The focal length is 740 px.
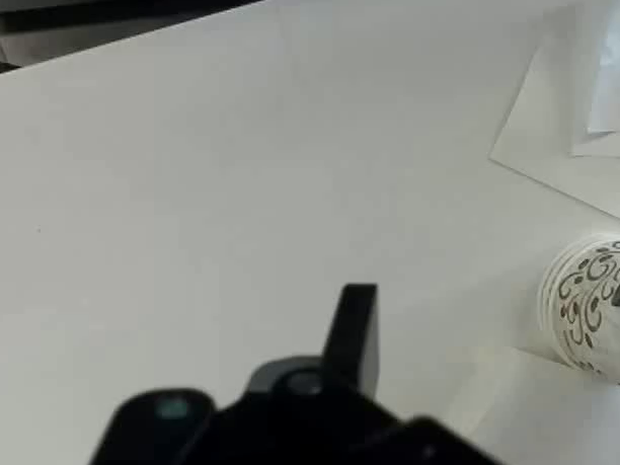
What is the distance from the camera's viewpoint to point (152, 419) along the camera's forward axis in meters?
0.109

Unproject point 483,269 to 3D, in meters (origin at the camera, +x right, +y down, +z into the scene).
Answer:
(0.106, 0.023, 0.443)

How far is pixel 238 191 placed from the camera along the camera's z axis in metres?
0.430

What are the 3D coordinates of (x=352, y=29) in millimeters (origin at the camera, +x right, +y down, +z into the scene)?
(24, -115, 421)

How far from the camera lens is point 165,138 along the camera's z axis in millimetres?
425

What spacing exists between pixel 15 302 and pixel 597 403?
33.7 cm

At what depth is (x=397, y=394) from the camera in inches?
17.77

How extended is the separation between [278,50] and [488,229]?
0.527ft

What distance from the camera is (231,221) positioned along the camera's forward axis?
1.419 feet

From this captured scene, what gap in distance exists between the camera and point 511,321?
1.471 feet

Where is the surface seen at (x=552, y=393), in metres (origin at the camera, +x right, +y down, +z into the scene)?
(0.146, 0.098, 0.432)

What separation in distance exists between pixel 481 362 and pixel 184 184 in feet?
0.674

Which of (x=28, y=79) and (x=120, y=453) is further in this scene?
(x=28, y=79)

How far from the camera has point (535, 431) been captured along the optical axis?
1.425 ft

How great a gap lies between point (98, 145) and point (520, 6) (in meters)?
0.249

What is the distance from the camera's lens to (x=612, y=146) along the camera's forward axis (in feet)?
1.422

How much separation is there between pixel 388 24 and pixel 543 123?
0.109 meters

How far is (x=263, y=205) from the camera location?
432 mm

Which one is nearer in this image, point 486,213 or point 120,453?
point 120,453

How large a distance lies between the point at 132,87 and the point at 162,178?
51mm

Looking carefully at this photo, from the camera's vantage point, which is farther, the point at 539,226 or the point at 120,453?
the point at 539,226
